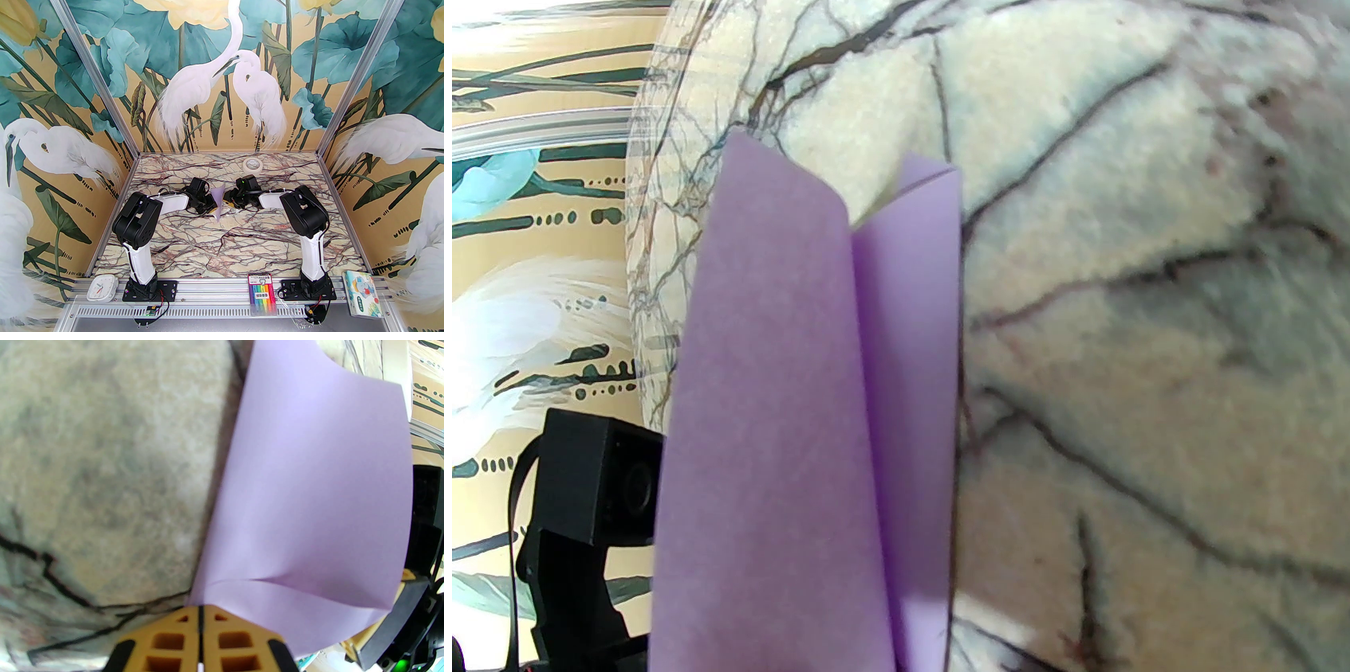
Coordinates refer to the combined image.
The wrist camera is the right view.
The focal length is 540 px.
does the tool need to go right to center on the paper plane @ (770, 424) No.
The paper plane @ (770, 424): how far above or below the gripper axis, as the wrist camera sees it, in centimeters? Up 3.9 cm.
